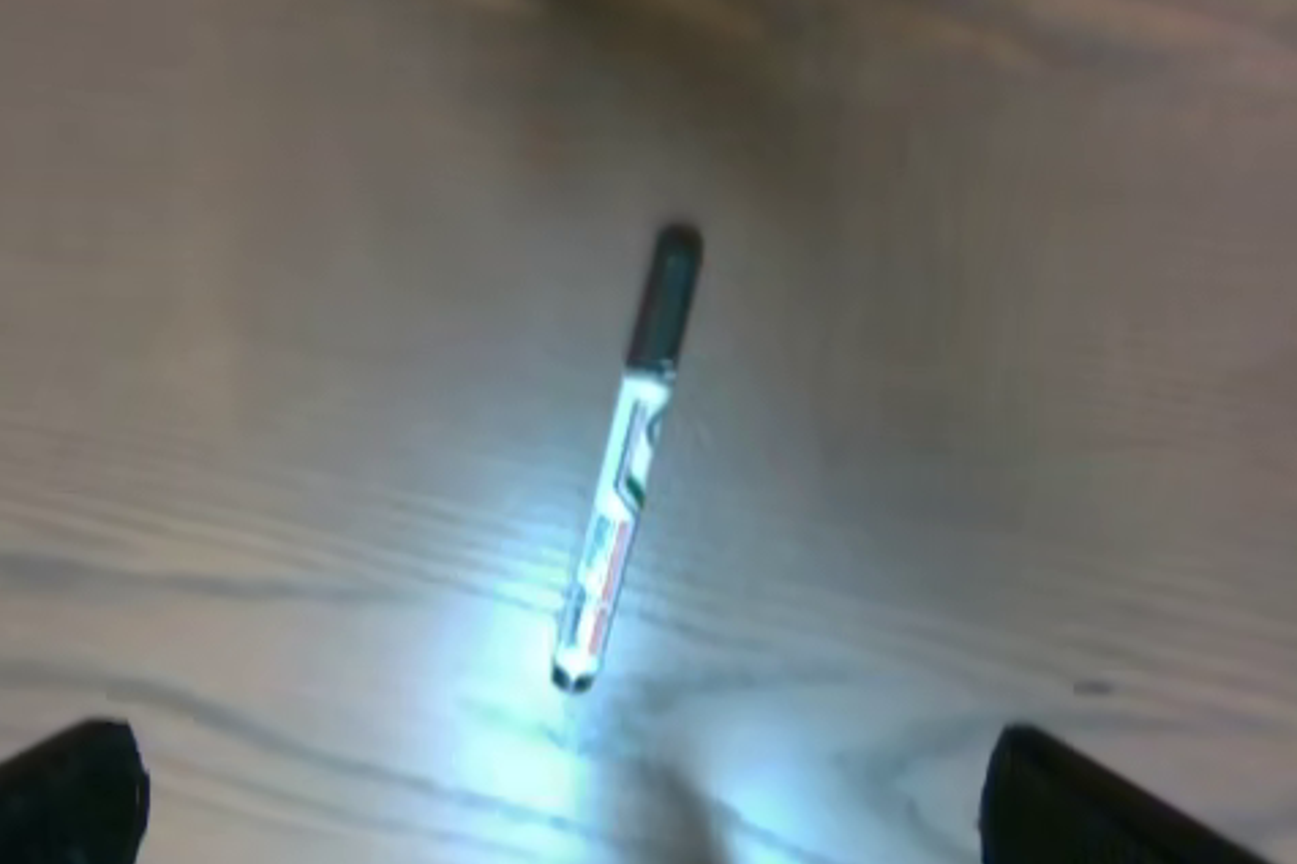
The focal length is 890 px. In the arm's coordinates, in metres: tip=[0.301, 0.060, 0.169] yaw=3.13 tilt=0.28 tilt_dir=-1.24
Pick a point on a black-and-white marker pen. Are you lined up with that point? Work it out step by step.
Black-and-white marker pen: pixel (622, 472)
Spot straight below the gripper: (602, 470)
Error right in the image ≈ 0.006 m
Error up in the image ≈ 0.000 m
Image right, in the arm's axes = (cos(yaw), sin(yaw)) = (cos(3.13), sin(3.13)) = (-1.000, 0.012)
Image up, in the arm's axes = (-sin(yaw), cos(yaw)) = (-0.012, -1.000)
Move = error right × image right + error up × image up = 0.006 × (-1.000, 0.012) + 0.000 × (-0.012, -1.000) = (-0.006, 0.000) m
Goal = tip + move = (0.301, 0.060) + (-0.006, 0.000) = (0.295, 0.060) m
Length of the move = √((-0.006)² + 0.000²) = 0.006 m
Lined up (within 0.02 m)? 0.006 < 0.02, so yes
